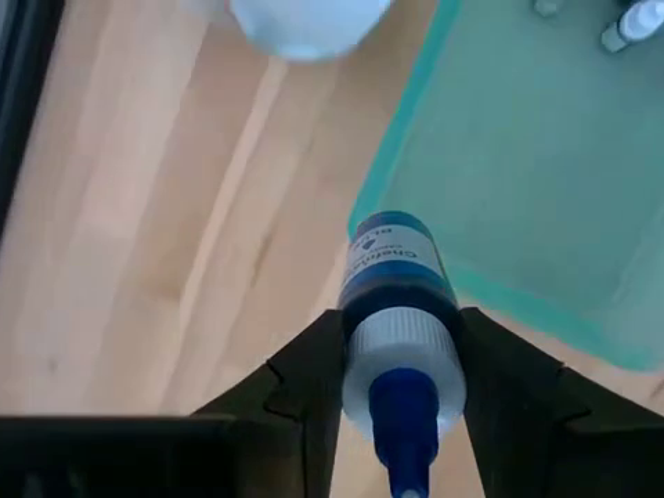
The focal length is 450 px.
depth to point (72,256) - 0.353 meters
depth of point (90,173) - 0.340 meters
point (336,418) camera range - 0.089 meters
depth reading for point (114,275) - 0.350 meters
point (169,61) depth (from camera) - 0.317 meters
